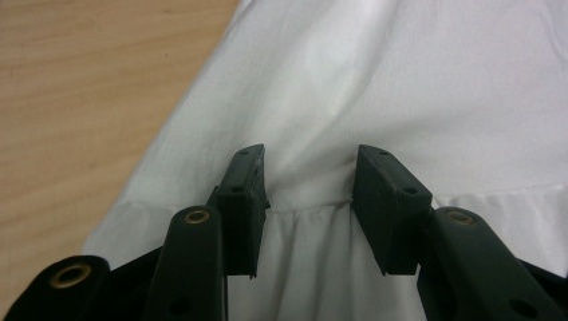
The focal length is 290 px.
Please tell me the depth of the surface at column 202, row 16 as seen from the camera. 17.1 centimetres
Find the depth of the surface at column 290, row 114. 12.0 centimetres
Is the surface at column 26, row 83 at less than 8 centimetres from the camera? nope
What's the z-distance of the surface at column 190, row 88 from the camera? 13.2 centimetres
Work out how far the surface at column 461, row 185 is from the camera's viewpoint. 10.8 centimetres
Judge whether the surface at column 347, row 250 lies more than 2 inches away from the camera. yep
